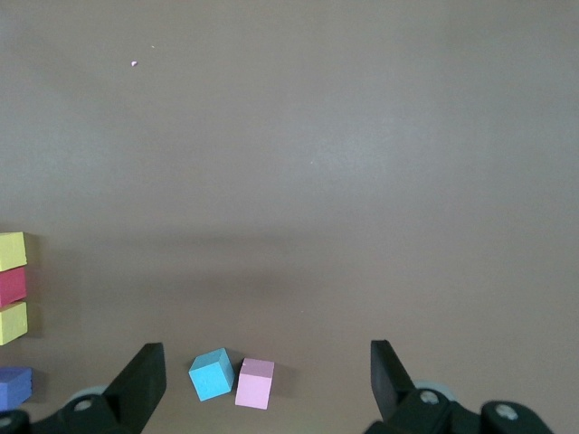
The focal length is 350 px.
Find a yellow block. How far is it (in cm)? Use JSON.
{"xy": [13, 314], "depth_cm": 64.5}
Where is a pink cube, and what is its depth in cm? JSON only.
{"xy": [256, 374], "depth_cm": 62.9}
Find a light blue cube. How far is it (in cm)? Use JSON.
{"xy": [212, 374], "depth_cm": 62.3}
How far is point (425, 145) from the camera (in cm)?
63.1
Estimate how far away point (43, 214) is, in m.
0.662
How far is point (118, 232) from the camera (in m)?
0.663
